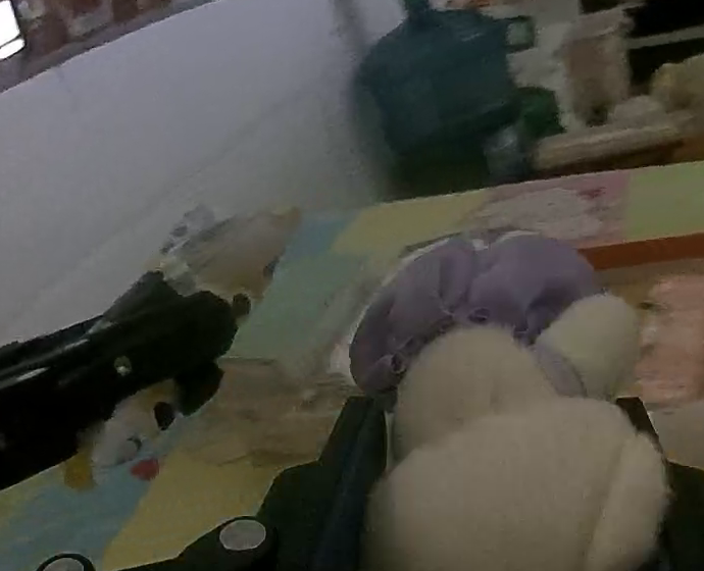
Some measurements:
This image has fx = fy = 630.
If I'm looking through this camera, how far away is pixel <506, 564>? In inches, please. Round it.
3 in

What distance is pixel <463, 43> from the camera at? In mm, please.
997 mm

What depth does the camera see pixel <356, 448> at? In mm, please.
107 mm

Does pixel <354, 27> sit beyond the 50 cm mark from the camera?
Yep

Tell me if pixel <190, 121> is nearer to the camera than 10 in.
Nope

